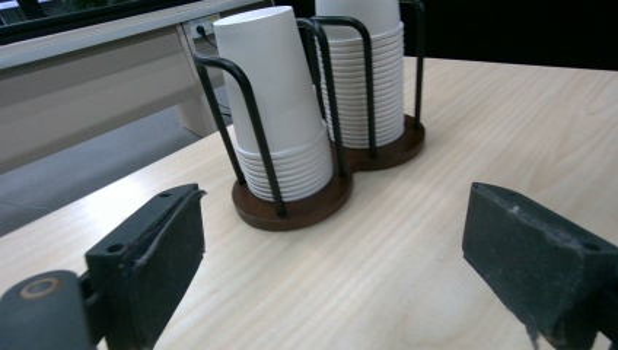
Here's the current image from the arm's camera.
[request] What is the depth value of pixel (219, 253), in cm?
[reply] 23.4 centimeters.
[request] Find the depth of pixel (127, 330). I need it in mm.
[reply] 61 millimeters.
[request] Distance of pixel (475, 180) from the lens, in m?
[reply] 0.255 meters.
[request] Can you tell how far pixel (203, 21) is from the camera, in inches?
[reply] 54.6 inches.
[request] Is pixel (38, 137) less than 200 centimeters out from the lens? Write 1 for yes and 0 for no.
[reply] 1
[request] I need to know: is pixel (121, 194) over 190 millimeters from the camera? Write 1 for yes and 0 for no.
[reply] 1
